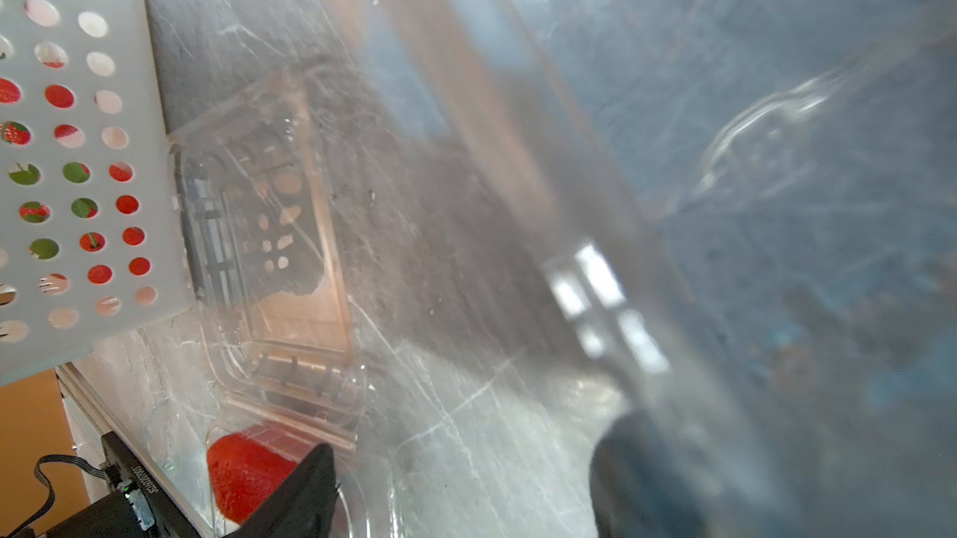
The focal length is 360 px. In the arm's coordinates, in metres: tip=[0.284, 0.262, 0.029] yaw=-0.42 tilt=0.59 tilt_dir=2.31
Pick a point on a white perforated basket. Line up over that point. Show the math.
White perforated basket: at (71, 242)
Where the gripper would land: (498, 421)
Offset right in the picture ≈ -0.191 m
Offset up in the picture ≈ 0.038 m
Picture right, in the arm's axes = (cos(yaw), sin(yaw)) = (cos(-0.42), sin(-0.42)) = (0.913, -0.408)
Picture up, in the arm's axes = (-sin(yaw), cos(yaw)) = (0.408, 0.913)
Move = offset right · picture right + offset up · picture up = -0.191 · (0.913, -0.408) + 0.038 · (0.408, 0.913) = (-0.159, 0.113) m
Goal = tip + move = (0.284, 0.262) + (-0.159, 0.113) = (0.125, 0.375) m
Length of the move = √((-0.159)² + 0.113²) = 0.195 m
Lined up already (within 0.02 m)? 0.195 ≥ 0.02, so no
